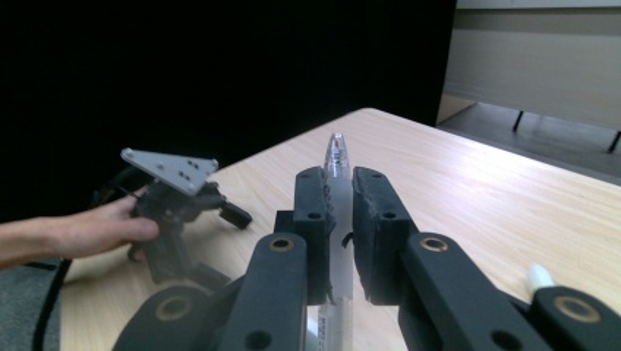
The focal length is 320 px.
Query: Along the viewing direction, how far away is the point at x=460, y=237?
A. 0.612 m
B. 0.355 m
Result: B. 0.355 m
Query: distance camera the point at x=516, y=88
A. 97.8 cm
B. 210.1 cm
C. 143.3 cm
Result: C. 143.3 cm
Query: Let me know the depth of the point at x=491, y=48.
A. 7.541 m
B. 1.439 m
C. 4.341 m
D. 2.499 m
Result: B. 1.439 m
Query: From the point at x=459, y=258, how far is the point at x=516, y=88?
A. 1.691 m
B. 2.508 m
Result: A. 1.691 m
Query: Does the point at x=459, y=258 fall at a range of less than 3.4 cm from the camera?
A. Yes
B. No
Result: B. No
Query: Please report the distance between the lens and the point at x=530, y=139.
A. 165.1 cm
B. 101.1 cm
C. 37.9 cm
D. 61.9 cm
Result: A. 165.1 cm
